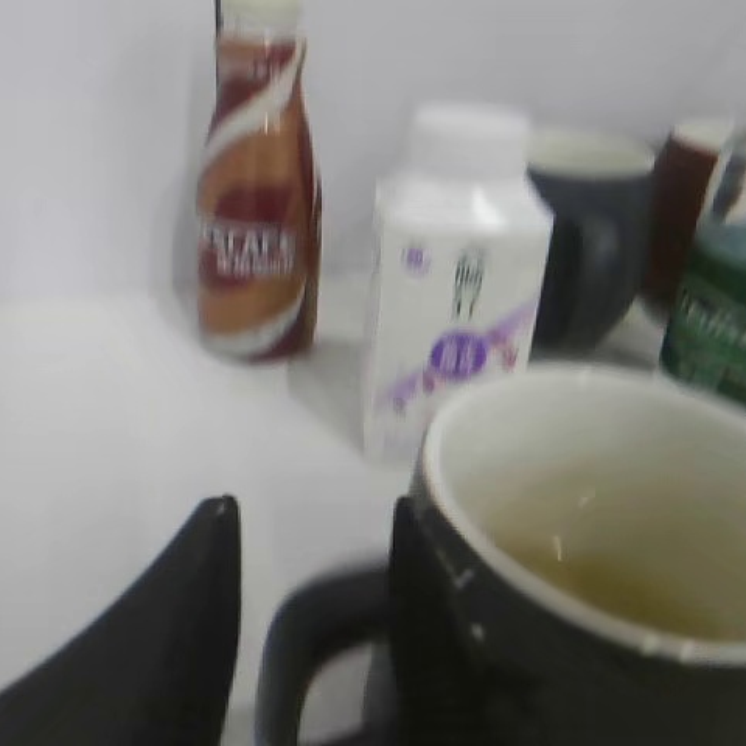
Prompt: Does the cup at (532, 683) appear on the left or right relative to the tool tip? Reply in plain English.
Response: Horizontally, the cup at (532, 683) is offset from the gripper to the right.

